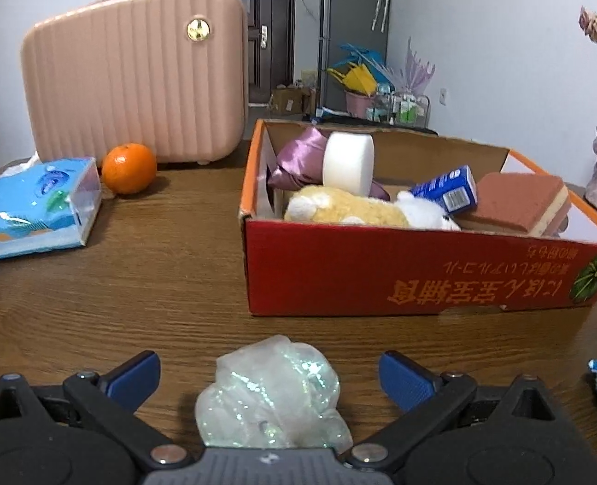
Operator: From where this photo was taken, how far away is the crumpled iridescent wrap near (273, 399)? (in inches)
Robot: Approximately 4.4 in
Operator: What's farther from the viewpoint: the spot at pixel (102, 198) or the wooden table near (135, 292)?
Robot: The spot at pixel (102, 198)
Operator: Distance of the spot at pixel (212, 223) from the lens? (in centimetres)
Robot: Approximately 30.5 cm
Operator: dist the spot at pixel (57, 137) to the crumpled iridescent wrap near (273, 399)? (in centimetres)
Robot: Approximately 44.3 cm
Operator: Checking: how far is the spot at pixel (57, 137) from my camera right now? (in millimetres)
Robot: Approximately 360 mm
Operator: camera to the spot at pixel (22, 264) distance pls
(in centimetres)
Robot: Approximately 23.7 cm
